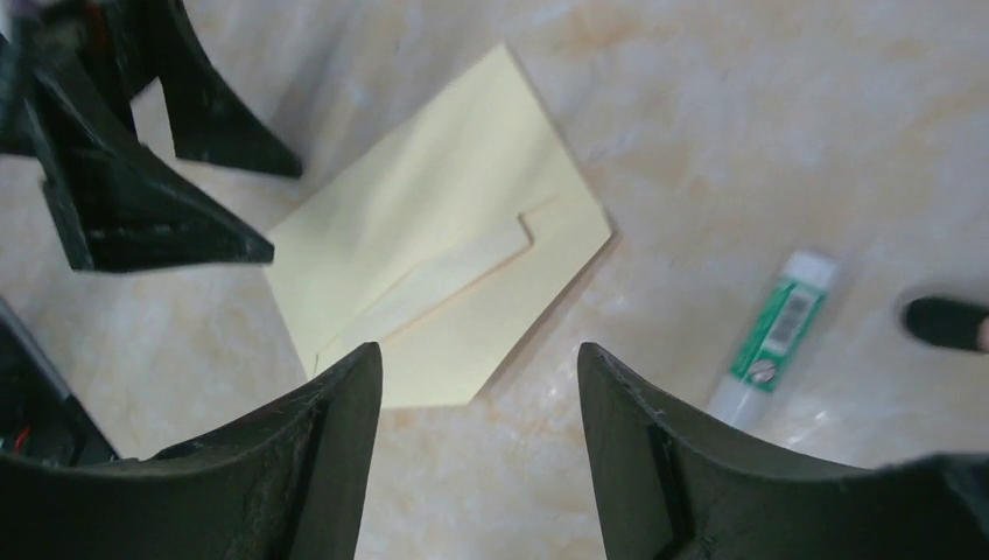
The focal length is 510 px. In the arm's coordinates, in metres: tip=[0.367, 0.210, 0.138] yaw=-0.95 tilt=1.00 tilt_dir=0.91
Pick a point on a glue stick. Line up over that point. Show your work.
Glue stick: at (740, 401)
Spot straight below the gripper: (580, 338)
Error right in the picture ≈ 0.074 m
Error up in the picture ≈ -0.027 m
Picture right, in the arm's axes = (cos(yaw), sin(yaw)) = (cos(-0.95), sin(-0.95)) = (0.582, -0.813)
Picture up, in the arm's axes = (-sin(yaw), cos(yaw)) = (0.813, 0.582)
Move = error right × picture right + error up × picture up = 0.074 × (0.582, -0.813) + (-0.027) × (0.813, 0.582) = (0.021, -0.076) m
Target = tip + move = (0.367, 0.210) + (0.021, -0.076) = (0.388, 0.134) m
Length of the move = √(0.021² + (-0.076)²) = 0.079 m
Lined up before the move (within 0.02 m)? 0.079 ≥ 0.02, so no
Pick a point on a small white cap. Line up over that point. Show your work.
Small white cap: at (812, 268)
Spot straight below the gripper: (580, 338)
Error right in the picture ≈ 0.104 m
Error up in the picture ≈ 0.032 m
Picture right, in the arm's axes = (cos(yaw), sin(yaw)) = (cos(-0.95), sin(-0.95)) = (0.582, -0.813)
Picture up, in the arm's axes = (-sin(yaw), cos(yaw)) = (0.813, 0.582)
Move = error right × picture right + error up × picture up = 0.104 × (0.582, -0.813) + 0.032 × (0.813, 0.582) = (0.087, -0.066) m
Target = tip + move = (0.367, 0.210) + (0.087, -0.066) = (0.454, 0.144) m
Length of the move = √(0.087² + (-0.066)²) = 0.109 m
Lined up before the move (within 0.02 m)? 0.109 ≥ 0.02, so no
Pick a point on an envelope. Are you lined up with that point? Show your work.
Envelope: at (430, 251)
Spot straight below the gripper: (580, 338)
Error right in the picture ≈ -0.089 m
Error up in the picture ≈ 0.050 m
Picture right, in the arm's axes = (cos(yaw), sin(yaw)) = (cos(-0.95), sin(-0.95)) = (0.582, -0.813)
Picture up, in the arm's axes = (-sin(yaw), cos(yaw)) = (0.813, 0.582)
Move = error right × picture right + error up × picture up = -0.089 × (0.582, -0.813) + 0.050 × (0.813, 0.582) = (-0.011, 0.101) m
Target = tip + move = (0.367, 0.210) + (-0.011, 0.101) = (0.356, 0.311) m
Length of the move = √((-0.011)² + 0.101²) = 0.102 m
Lined up (within 0.02 m)? 0.102 ≥ 0.02, so no
